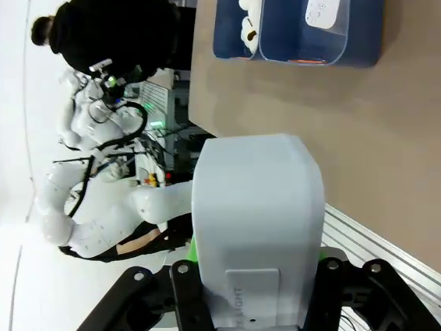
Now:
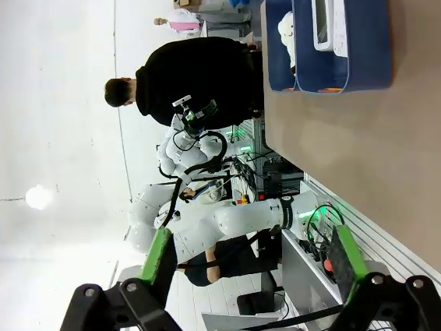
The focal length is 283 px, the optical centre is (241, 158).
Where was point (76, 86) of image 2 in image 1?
out of view
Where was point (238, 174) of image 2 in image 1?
[144, 151]
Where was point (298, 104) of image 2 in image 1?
[239, 77]
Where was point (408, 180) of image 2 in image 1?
[388, 166]
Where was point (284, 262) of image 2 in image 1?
hidden
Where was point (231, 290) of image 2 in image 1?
hidden
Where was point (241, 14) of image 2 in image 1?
out of view
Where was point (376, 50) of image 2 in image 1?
[371, 26]
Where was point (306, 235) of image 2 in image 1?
hidden
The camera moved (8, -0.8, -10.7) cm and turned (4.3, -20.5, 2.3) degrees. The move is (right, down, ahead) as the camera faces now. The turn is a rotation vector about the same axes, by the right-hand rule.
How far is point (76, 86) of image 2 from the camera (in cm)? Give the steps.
Match in image 1: out of view, so can't triangulate
Depth: about 417.8 cm
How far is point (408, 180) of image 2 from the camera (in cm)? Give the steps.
Match in image 1: (388, 166)
Lens distortion: too large to triangulate
Depth: about 38.9 cm
